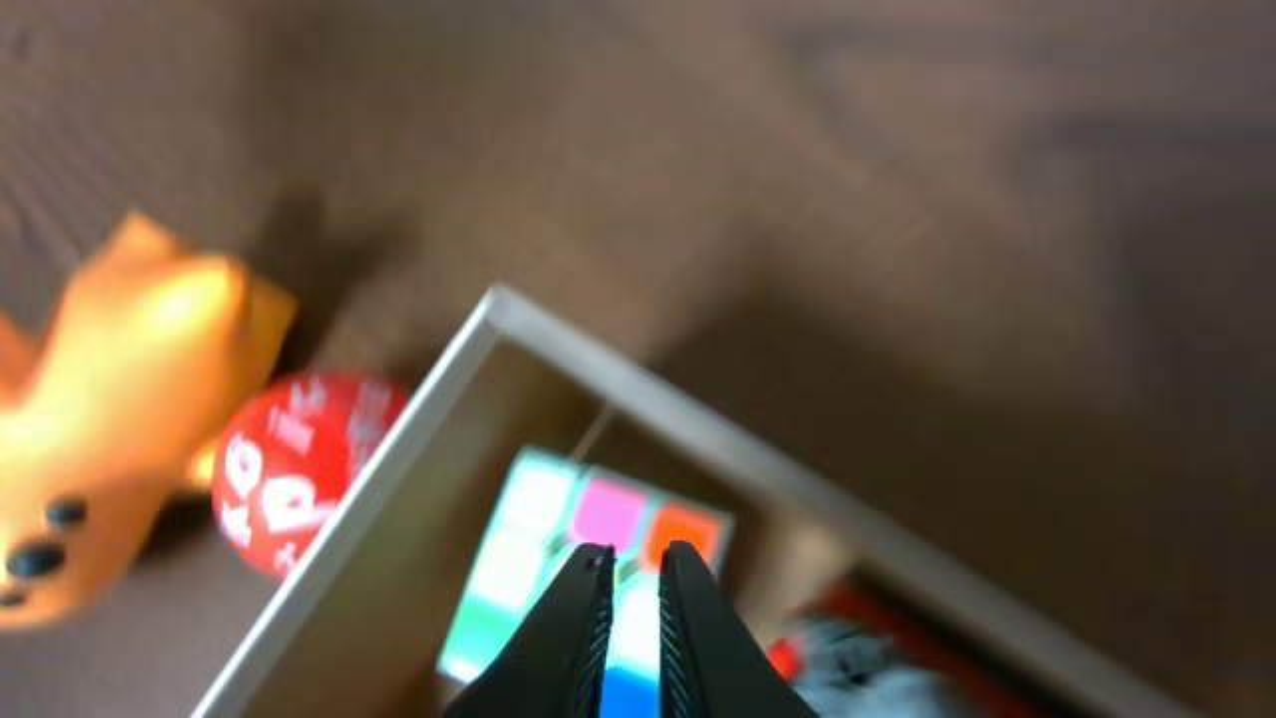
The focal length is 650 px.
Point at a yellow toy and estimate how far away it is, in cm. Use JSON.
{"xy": [152, 358], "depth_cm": 20.4}
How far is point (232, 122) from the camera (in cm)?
29.5
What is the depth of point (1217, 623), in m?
0.175
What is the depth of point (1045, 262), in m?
0.208
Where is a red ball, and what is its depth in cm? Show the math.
Position in the image: (304, 435)
Endpoints: (232, 542), (344, 373)
Apparent span = sqrt((344 - 232)^2 + (542 - 373)^2) = 203 px
Actual span: about 5.6 cm
Depth = focal length * actual span / apparent span = 650 * 5.6 / 203 = 17.9 cm
